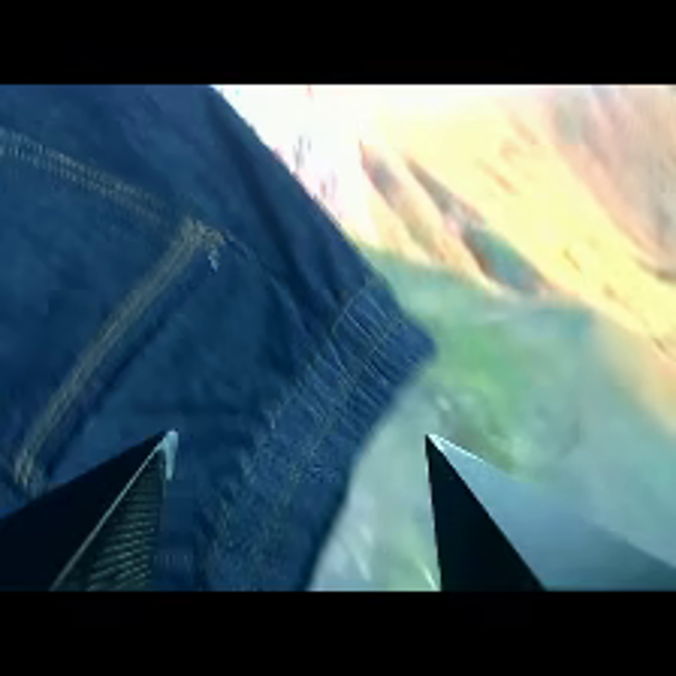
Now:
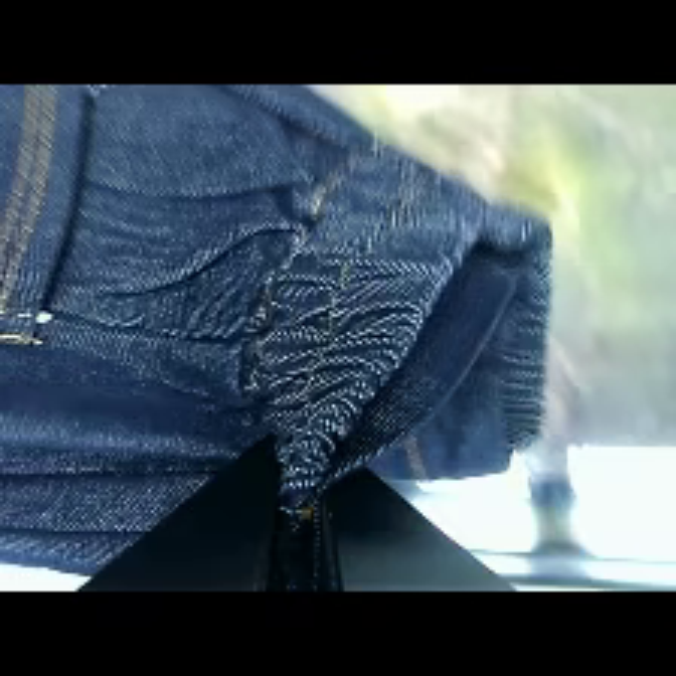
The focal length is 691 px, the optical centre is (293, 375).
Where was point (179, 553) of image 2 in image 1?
on the gripper
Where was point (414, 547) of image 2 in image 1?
on the gripper
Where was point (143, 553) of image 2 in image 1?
on the gripper
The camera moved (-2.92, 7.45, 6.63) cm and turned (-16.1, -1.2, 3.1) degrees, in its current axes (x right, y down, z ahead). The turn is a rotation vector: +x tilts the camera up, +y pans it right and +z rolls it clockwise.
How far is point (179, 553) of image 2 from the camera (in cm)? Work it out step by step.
In image 1: it moves with the camera, so can't triangulate
Depth by eye ≈ 15.8 cm
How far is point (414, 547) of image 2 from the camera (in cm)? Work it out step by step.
In image 1: it moves with the camera, so can't triangulate
Depth by eye ≈ 16.1 cm
